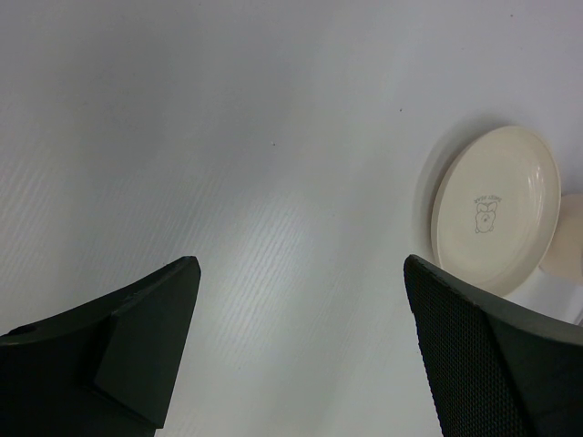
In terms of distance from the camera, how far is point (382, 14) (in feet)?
1.011

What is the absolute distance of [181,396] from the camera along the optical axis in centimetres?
29.9

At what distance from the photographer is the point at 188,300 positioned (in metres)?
0.139

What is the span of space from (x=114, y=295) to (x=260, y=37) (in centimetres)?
23.4

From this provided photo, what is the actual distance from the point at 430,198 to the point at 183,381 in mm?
293

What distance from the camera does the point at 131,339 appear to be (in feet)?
0.312

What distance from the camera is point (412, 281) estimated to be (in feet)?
0.458

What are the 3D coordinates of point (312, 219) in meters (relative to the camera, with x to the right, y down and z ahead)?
(0.015, 0.001, 0.318)

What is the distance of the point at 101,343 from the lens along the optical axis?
8.2cm

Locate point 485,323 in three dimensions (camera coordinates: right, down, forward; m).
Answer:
(0.043, 0.024, 0.081)

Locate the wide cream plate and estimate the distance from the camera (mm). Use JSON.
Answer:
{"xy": [496, 205], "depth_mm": 409}

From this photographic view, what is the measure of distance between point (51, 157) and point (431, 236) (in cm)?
34.5

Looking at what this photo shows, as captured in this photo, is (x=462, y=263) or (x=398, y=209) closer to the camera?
(x=398, y=209)

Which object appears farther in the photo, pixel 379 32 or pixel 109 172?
pixel 379 32

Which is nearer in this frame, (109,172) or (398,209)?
(109,172)

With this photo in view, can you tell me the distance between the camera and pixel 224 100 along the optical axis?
26.8 centimetres

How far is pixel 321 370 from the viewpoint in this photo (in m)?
0.355

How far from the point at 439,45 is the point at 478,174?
141 mm
